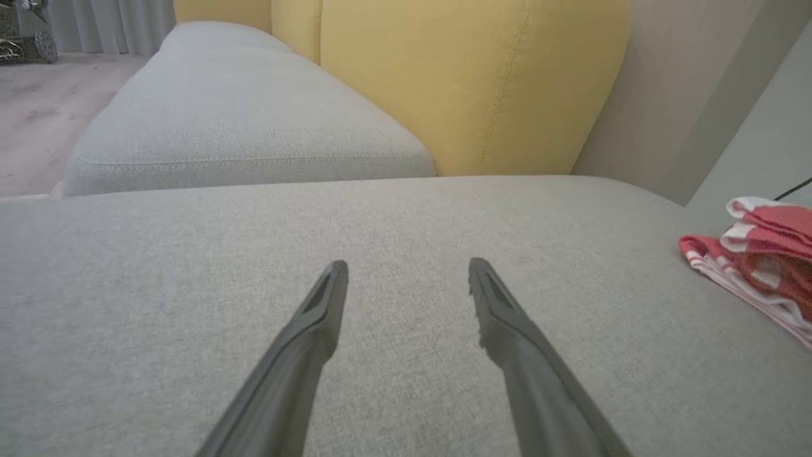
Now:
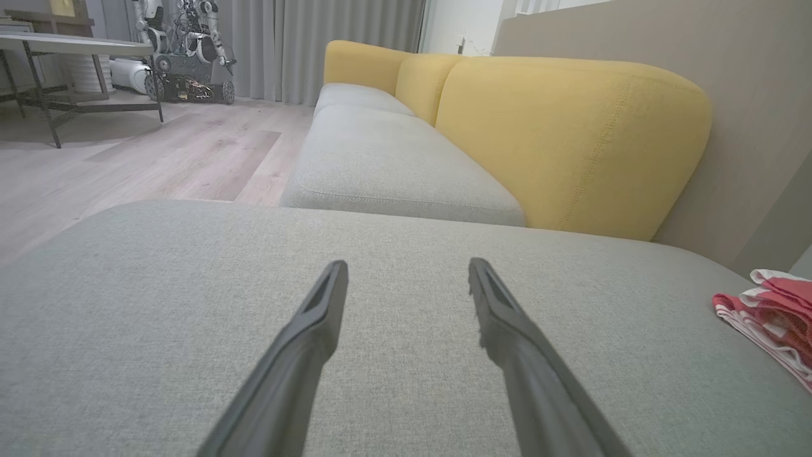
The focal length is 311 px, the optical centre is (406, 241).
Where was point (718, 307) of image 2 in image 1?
[690, 255]
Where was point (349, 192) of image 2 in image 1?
[165, 157]
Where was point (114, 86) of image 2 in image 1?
out of view
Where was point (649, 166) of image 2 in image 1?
[570, 82]
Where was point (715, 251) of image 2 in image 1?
[638, 176]
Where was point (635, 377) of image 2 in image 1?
[649, 443]
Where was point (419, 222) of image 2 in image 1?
[260, 193]
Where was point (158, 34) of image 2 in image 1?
out of view
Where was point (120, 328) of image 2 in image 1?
out of view
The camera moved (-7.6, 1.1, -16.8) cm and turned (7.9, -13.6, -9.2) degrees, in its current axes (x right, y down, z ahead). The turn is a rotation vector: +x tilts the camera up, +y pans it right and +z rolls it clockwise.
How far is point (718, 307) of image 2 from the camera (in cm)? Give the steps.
Same point in image 1: (690, 255)
Lens distortion: too large to triangulate
Depth by eye ~ 37.2 cm
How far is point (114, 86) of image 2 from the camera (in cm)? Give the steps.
Same point in image 1: out of view, so can't triangulate
Depth by eye ~ 255.4 cm
